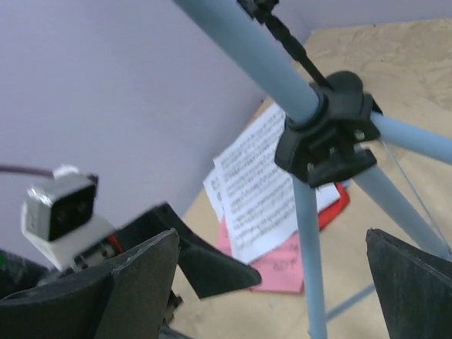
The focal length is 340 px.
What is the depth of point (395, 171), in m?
0.449
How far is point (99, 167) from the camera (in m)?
0.631
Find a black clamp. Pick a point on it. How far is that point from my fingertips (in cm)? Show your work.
Where the fingertips would meet: at (271, 240), depth ≈ 14.6 cm
Black clamp: at (320, 154), depth ≈ 17.6 cm
Ahead = object depth - fingertip depth = 17.6 - 14.6 = 3.0 cm
Right of the fingertips ≈ 2.5 cm
Down from the fingertips ≈ -3.8 cm
Distance = √(ahead² + right² + down²) = √(3.0² + 2.5² + (-3.8)²) = 5.4 cm
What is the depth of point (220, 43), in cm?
14.8
